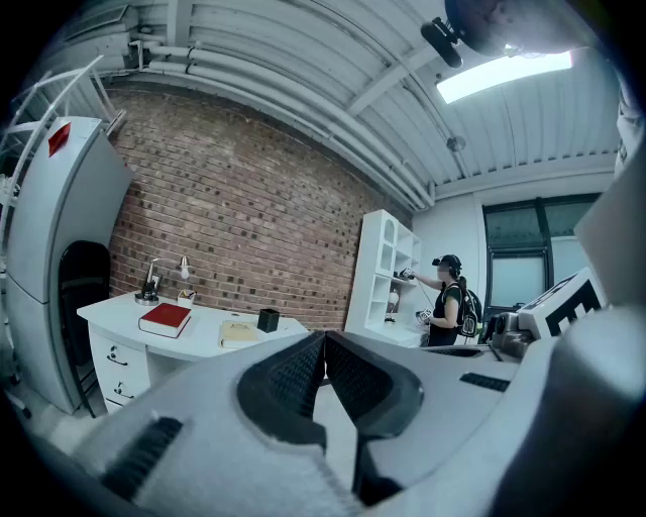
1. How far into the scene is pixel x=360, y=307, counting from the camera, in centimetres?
136.5 cm
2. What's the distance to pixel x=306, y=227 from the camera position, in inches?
52.3 in
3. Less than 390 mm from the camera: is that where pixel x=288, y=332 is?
no
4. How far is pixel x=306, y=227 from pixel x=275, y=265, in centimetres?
42.8 cm
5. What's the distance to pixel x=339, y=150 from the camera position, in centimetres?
152.5 cm
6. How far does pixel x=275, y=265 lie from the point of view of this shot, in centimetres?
117.1 cm
